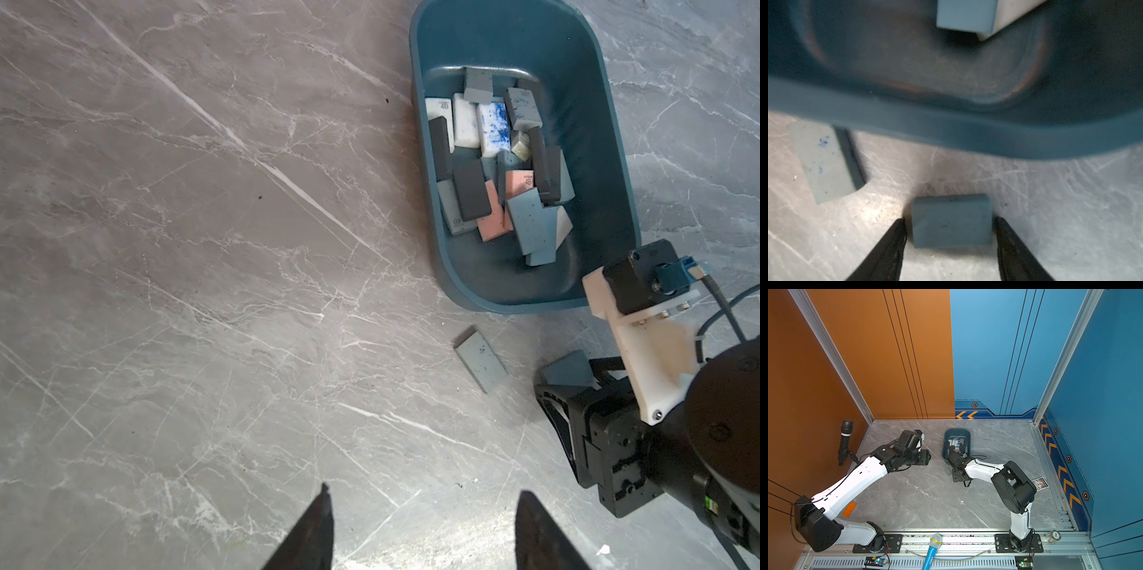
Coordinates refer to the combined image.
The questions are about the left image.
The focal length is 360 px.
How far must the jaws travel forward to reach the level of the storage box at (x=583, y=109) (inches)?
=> Approx. 11.6in
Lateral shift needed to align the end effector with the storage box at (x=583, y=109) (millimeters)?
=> Right: 139mm
